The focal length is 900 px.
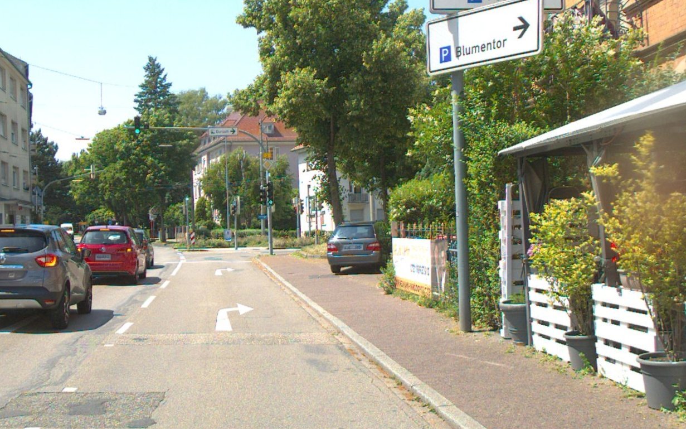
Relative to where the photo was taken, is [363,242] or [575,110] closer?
[575,110]

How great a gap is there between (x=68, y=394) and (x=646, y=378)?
17.0 ft

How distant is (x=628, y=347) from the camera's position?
26.5ft

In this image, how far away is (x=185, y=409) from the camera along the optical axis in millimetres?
7718

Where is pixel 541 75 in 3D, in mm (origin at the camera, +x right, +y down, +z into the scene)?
(2727, -1830, 12690)

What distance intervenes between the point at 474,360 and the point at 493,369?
0.66 meters

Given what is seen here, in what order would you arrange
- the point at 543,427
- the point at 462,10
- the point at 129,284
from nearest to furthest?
1. the point at 543,427
2. the point at 462,10
3. the point at 129,284

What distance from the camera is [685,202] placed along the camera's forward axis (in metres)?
6.91

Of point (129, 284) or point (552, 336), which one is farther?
point (129, 284)

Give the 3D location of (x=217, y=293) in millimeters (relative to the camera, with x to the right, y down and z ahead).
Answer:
(-3046, 1835, 21658)

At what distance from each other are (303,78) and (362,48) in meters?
2.88

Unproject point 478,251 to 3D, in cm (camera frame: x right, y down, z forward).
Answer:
(185, 48, 1246)

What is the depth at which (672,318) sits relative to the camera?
7143 millimetres

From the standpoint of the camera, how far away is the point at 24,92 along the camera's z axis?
218ft

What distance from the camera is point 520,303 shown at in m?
10.8

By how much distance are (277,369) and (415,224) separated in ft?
57.6

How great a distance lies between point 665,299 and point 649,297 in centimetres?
28

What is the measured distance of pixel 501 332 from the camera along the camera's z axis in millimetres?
11780

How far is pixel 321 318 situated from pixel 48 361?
6.21 meters

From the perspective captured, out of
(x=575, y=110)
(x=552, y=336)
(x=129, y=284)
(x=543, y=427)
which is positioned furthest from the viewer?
(x=129, y=284)

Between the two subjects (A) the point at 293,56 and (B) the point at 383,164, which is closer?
(A) the point at 293,56

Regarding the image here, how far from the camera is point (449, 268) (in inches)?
530

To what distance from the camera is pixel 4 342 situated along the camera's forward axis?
1222 centimetres
